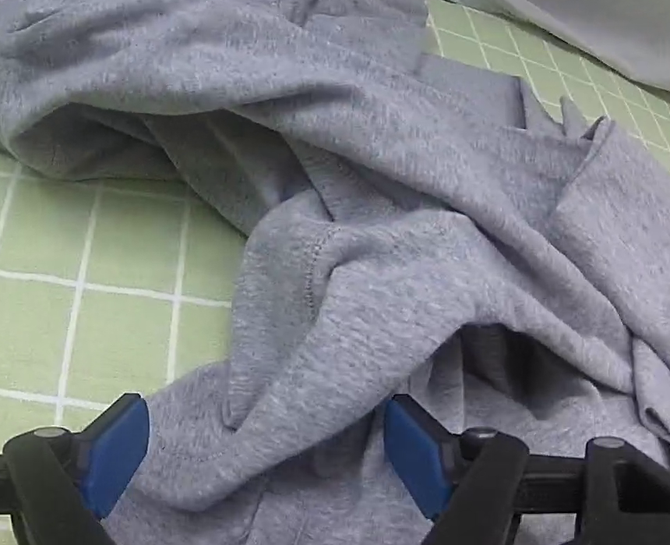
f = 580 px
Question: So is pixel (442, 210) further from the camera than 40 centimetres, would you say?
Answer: No.

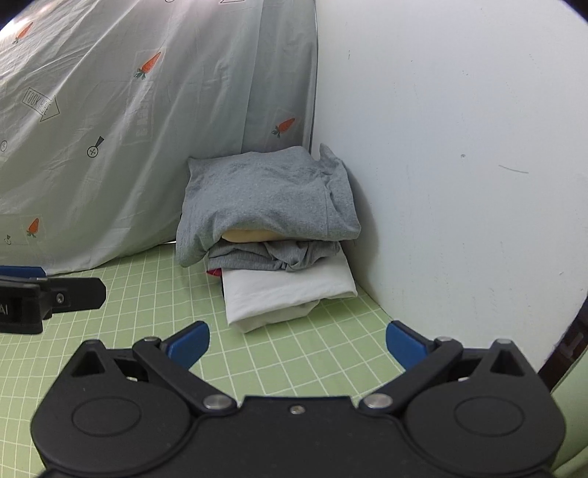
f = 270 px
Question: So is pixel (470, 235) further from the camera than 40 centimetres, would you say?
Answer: No.

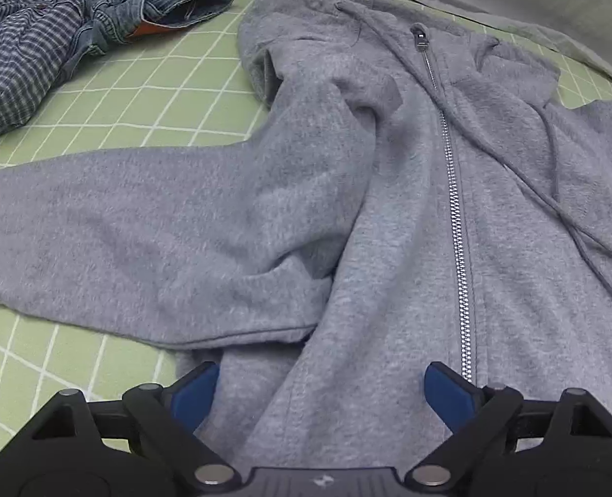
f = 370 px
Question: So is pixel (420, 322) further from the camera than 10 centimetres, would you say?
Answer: Yes.

